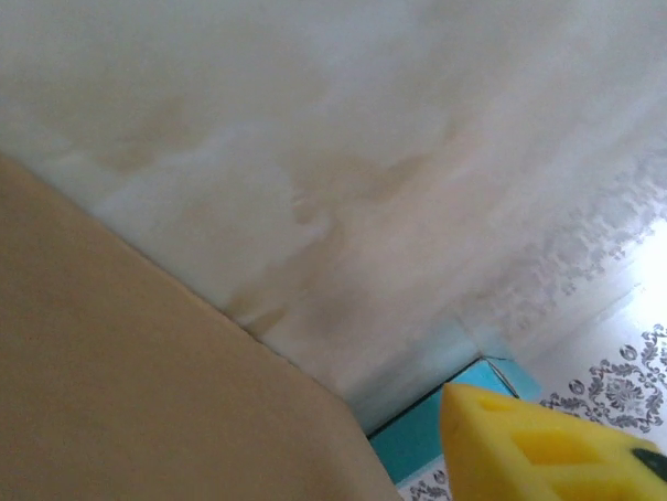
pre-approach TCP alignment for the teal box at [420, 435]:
1.7 in to the right, then 5.2 in down.
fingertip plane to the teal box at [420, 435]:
4.1 in.
